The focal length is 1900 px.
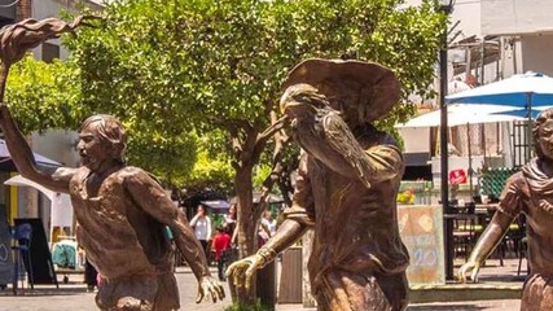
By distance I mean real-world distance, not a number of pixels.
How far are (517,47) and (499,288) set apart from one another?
39.6 ft

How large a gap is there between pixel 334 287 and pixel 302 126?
64 cm

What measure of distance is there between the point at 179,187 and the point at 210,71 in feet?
117

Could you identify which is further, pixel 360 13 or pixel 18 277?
pixel 18 277

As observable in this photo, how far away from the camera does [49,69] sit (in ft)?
114

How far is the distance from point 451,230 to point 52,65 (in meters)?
13.7

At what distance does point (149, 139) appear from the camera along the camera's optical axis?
2086 cm

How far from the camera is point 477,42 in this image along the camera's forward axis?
37.5 m

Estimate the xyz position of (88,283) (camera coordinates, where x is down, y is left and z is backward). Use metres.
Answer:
(1.83, 2.69, -27.12)

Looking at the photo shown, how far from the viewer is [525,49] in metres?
33.1

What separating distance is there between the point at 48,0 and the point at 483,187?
23810mm

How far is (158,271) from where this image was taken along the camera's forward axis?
9579 millimetres

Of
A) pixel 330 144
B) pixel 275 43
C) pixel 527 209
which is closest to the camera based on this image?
pixel 330 144

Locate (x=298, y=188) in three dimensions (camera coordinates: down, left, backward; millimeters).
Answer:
(136, -90, -7834)

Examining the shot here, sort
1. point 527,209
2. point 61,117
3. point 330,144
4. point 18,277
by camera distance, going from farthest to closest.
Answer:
point 61,117
point 18,277
point 527,209
point 330,144

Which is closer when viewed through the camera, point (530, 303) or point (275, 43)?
point (530, 303)

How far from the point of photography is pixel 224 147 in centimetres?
2160

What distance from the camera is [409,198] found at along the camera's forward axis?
2407cm

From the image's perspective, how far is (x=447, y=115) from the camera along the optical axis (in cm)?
2509

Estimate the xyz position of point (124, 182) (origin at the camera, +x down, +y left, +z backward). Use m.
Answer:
(0.13, 0.75, -9.43)

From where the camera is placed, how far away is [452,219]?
22.8m

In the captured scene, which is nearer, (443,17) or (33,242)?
(443,17)

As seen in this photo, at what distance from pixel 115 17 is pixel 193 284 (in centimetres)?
899
